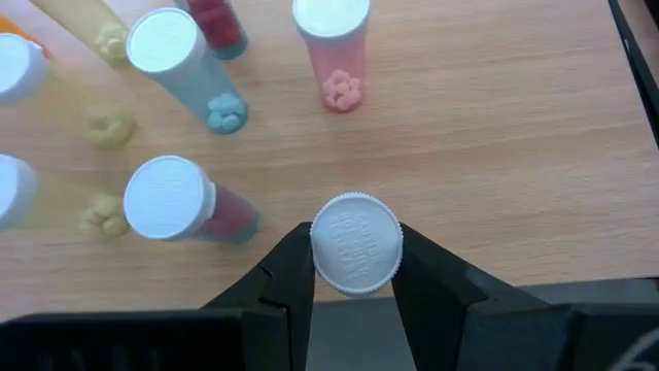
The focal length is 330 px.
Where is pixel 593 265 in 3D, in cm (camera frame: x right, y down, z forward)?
(11.6, 3.5, 14.5)

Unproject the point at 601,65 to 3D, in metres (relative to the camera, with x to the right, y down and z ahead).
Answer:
(0.135, -0.059, 0.164)

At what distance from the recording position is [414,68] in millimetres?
174

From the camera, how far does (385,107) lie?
17.0cm

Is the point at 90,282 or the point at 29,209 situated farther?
the point at 90,282

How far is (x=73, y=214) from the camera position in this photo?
14.3cm

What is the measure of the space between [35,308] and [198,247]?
0.088 metres

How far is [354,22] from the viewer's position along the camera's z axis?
4.34 inches

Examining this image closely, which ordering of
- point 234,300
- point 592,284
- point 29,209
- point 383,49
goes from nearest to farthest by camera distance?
point 234,300
point 29,209
point 592,284
point 383,49

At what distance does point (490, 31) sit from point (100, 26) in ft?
0.669

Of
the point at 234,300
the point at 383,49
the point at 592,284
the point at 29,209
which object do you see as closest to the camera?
the point at 234,300

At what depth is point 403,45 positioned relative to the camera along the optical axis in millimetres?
177

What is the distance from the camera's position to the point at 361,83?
16.1cm

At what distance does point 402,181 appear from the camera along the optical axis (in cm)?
16.1

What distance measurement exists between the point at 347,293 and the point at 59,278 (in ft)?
0.530

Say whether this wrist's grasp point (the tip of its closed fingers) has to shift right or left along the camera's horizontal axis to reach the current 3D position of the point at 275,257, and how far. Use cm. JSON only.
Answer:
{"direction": "left", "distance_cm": 2.3}

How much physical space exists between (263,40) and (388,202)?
11.3 cm

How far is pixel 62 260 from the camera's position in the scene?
0.170 m

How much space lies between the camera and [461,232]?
0.154 meters

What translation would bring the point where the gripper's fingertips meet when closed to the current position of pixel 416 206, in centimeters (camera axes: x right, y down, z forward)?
(3.1, -0.8, 4.9)

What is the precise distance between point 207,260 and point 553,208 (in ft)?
0.536

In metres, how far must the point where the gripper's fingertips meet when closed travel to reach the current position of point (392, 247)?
0.016

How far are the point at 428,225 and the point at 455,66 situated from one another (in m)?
0.083

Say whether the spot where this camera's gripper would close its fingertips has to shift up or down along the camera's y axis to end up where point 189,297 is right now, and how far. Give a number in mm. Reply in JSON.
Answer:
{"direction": "down", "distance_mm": 36}

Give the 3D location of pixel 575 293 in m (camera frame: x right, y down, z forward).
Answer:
(0.109, 0.048, 0.147)

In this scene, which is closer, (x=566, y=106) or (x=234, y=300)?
(x=234, y=300)
